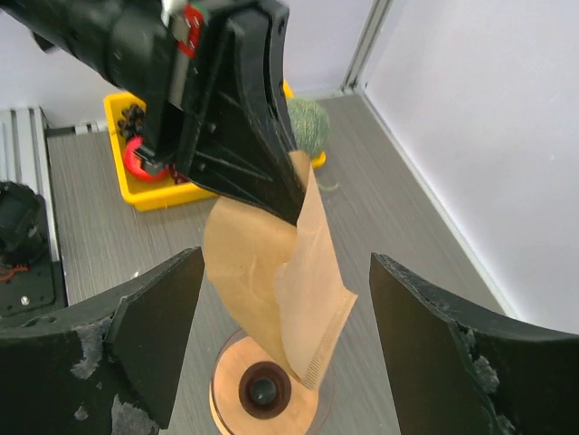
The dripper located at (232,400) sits 37 centimetres from the camera.
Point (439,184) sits 78 centimetres from the camera.
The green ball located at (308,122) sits 60 centimetres from the camera.
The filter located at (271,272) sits 21 centimetres from the camera.
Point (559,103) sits 52 centimetres from the camera.
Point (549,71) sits 53 centimetres from the camera.
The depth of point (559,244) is 57 centimetres.
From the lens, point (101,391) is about 7 centimetres away.
